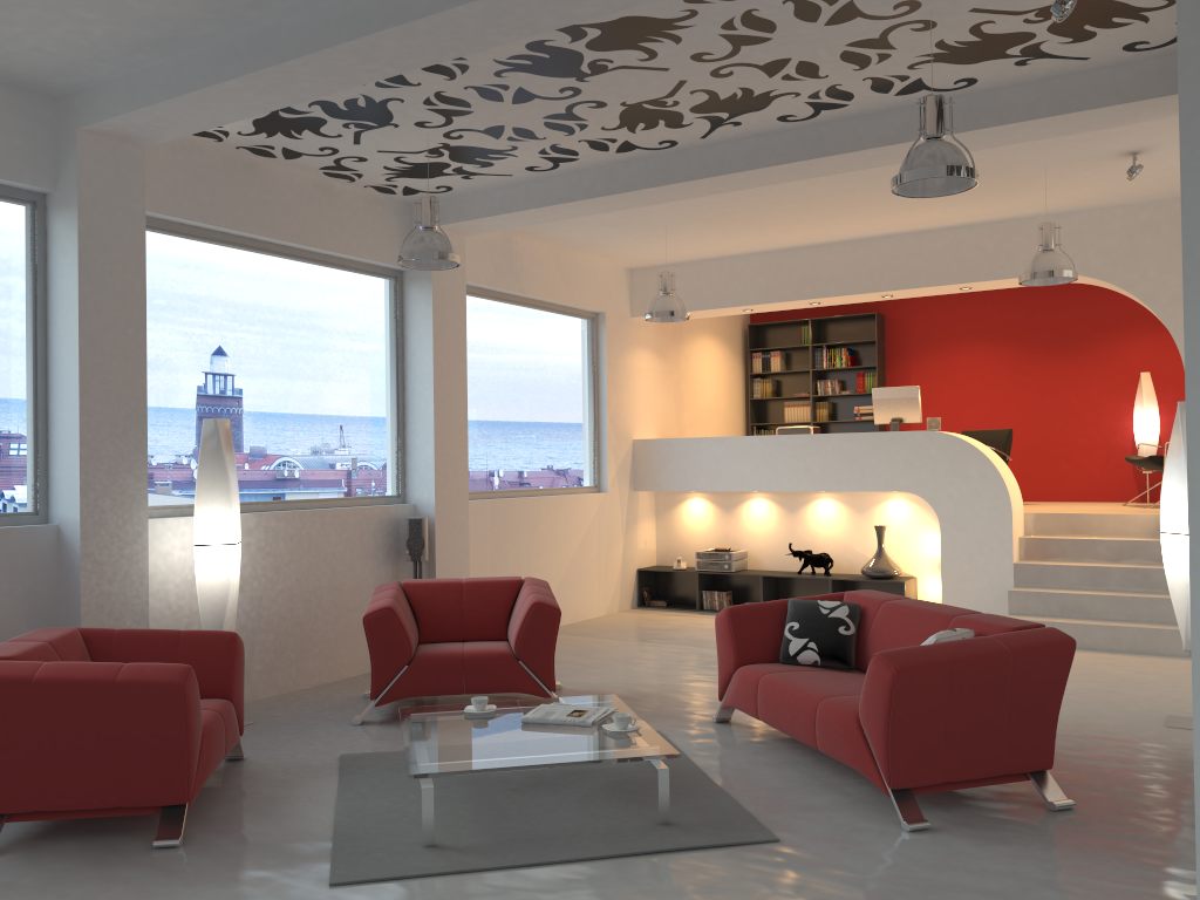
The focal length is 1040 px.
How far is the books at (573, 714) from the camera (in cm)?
486.2
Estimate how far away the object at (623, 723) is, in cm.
462.6
